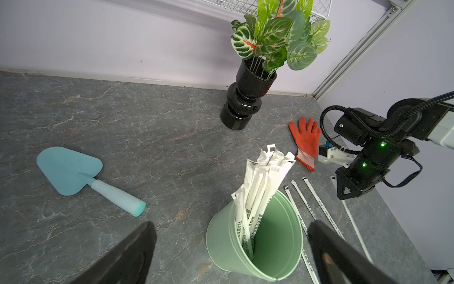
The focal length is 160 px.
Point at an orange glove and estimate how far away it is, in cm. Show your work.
Pixel: (306, 138)
Endpoints: (302, 117), (314, 171)
Size in pixels = sqrt((314 - 302)^2 + (171 - 117)^2) = 55 px
Actual size: about 20.8 cm
Distance = focal length * actual size / size in pixels = 160 * 20.8 / 55 = 60.5 cm
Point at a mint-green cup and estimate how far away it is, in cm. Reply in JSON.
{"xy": [286, 234], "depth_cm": 22.1}
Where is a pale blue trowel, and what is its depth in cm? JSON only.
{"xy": [70, 169], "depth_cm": 29.4}
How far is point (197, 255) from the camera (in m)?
0.30
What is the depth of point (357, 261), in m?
0.06
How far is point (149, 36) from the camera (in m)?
0.41
